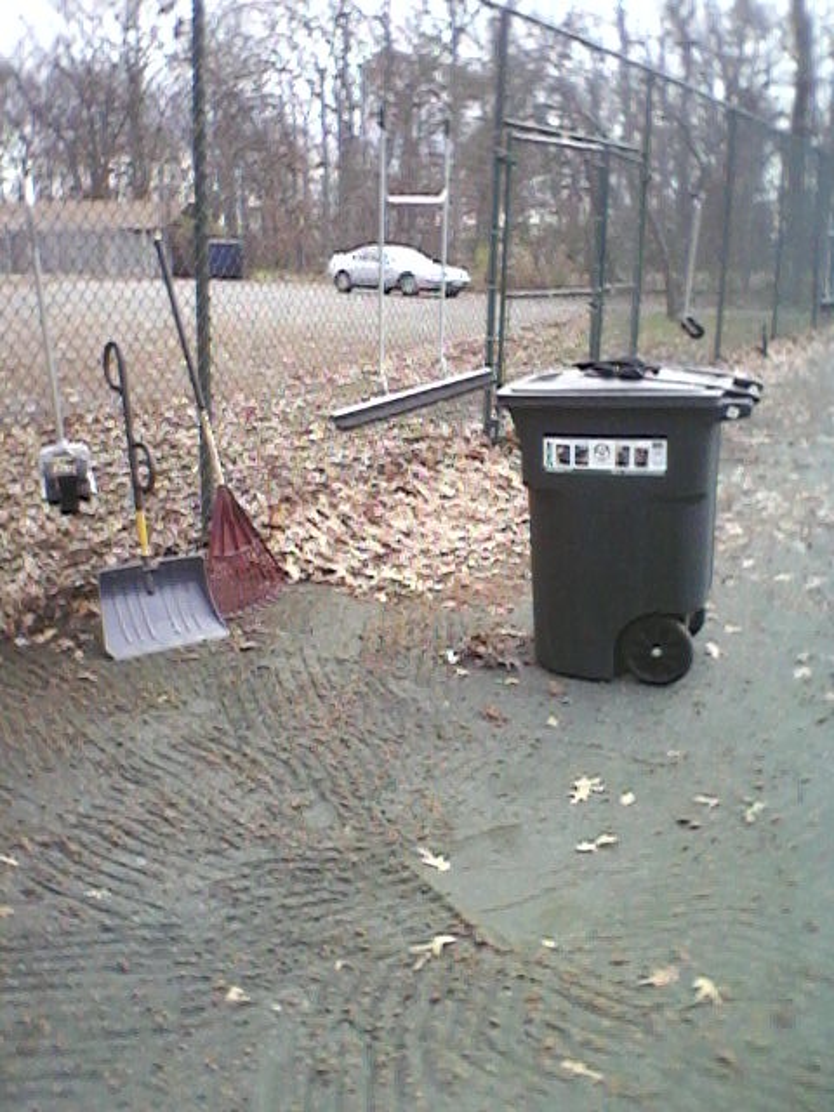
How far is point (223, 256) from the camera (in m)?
5.934
